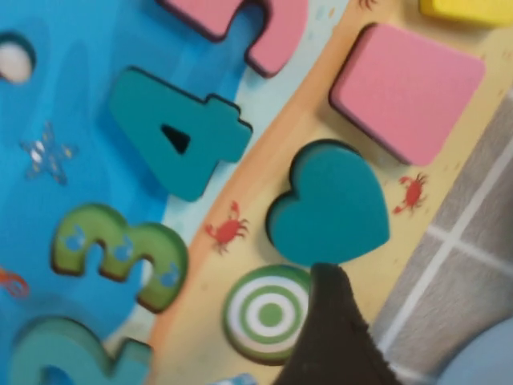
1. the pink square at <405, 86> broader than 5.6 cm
No.
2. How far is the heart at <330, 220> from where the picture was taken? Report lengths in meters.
~0.139 m.
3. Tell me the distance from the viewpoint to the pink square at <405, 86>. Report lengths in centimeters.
~12.9 cm.
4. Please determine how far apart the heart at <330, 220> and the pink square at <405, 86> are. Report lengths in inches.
~1.6 in.
